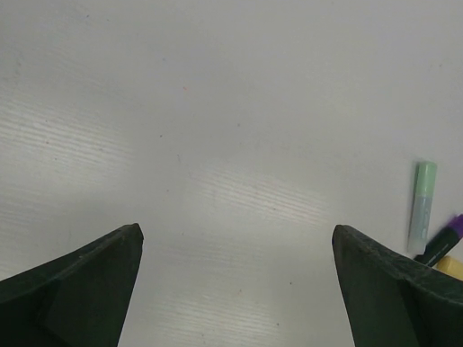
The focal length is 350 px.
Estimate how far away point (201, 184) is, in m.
0.334
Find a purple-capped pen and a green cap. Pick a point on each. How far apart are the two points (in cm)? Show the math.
Purple-capped pen: at (444, 241), depth: about 45.6 cm
Green cap: at (426, 169), depth: about 43.7 cm
Difference across the image: about 9.8 cm
Depth difference = 45.6 - 43.7 = 1.9 cm
Total distance = sqrt(difference across the image^2 + depth difference^2) = sqrt(9.8^2 + 1.9^2) = 10.0 cm
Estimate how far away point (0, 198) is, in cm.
26.8
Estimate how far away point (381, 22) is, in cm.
42.1
